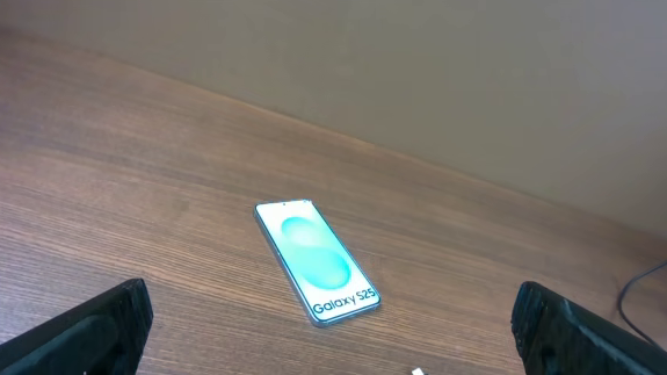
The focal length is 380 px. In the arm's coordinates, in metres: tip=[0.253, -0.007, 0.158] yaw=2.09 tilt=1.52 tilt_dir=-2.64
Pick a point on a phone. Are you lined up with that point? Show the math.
Phone: pixel (335, 291)
Where the gripper would land if lowered vertically: below the image
Error right in the image: about 0.058 m
Error up in the image: about 0.165 m
Image right, in the arm's axes = (cos(yaw), sin(yaw)) = (cos(2.09), sin(2.09)) = (-0.496, 0.868)
Image up, in the arm's axes = (-sin(yaw), cos(yaw)) = (-0.868, -0.496)
Move = error right * image right + error up * image up = 0.058 * (-0.496, 0.868) + 0.165 * (-0.868, -0.496) = (-0.172, -0.031) m
Goal = tip + move = (0.253, -0.007) + (-0.172, -0.031) = (0.081, -0.038) m
Length of the move = sqrt((-0.172)^2 + (-0.031)^2) = 0.175 m
Lined up (within 0.02 m)? 0.175 >= 0.02, so no
